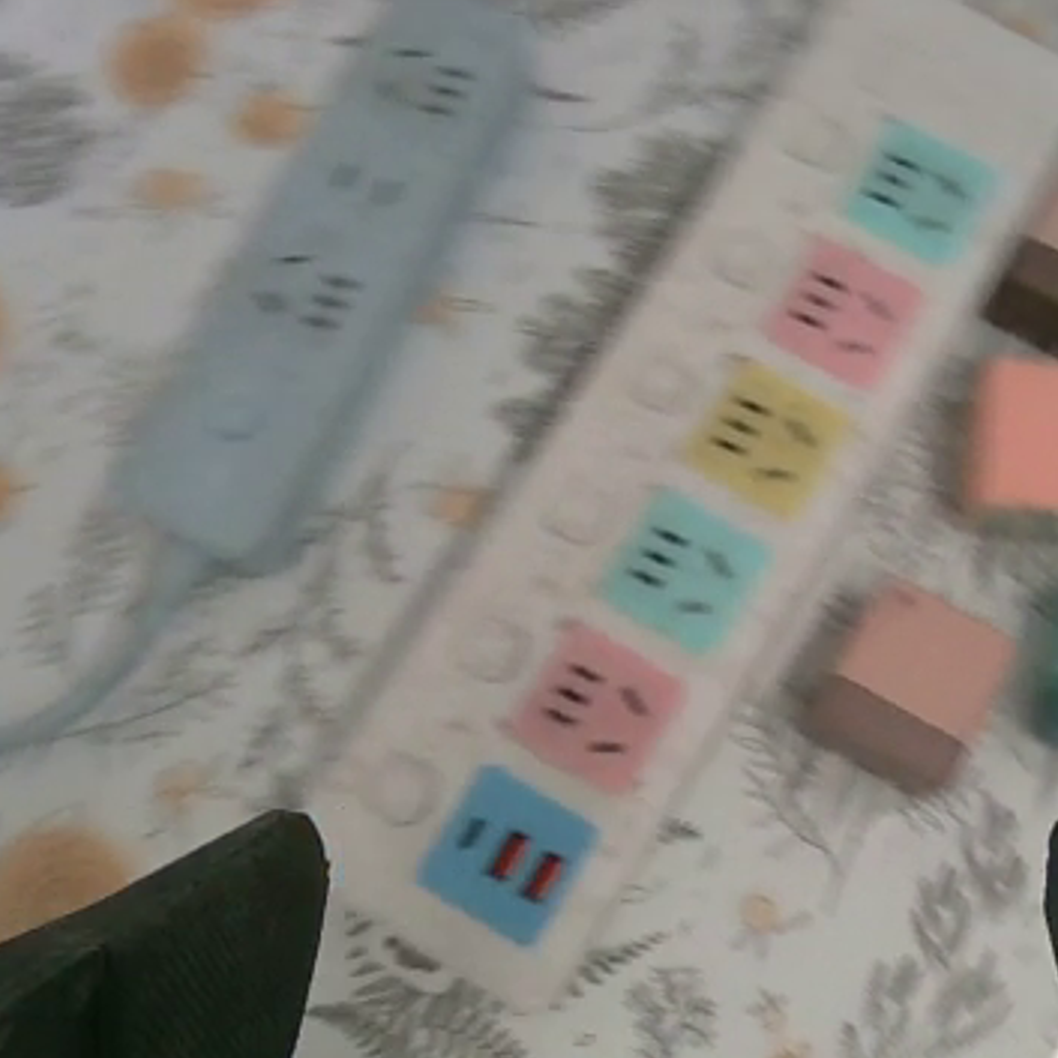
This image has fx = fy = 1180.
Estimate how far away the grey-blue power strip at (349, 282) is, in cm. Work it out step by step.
Actual size ≈ 4.8 cm
Endpoints: (258, 228), (408, 317)
Size in pixels = √((408 − 258)² + (317 − 228)²) = 174 px
Depth = focal length × actual size ÷ size in pixels = 1180 × 4.8 ÷ 174 = 32.6 cm
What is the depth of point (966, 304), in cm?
31.8
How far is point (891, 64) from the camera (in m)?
0.33
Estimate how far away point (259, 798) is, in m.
0.32
